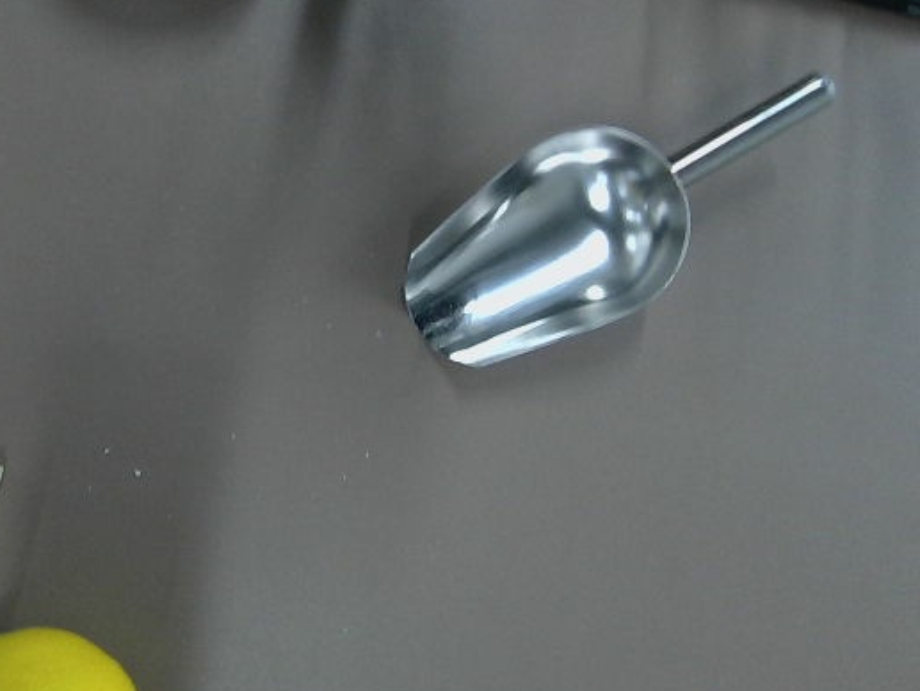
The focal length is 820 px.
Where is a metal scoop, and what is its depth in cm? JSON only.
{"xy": [570, 241], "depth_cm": 42.8}
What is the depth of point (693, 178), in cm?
42.6
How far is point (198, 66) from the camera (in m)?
0.45
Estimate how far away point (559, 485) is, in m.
0.43
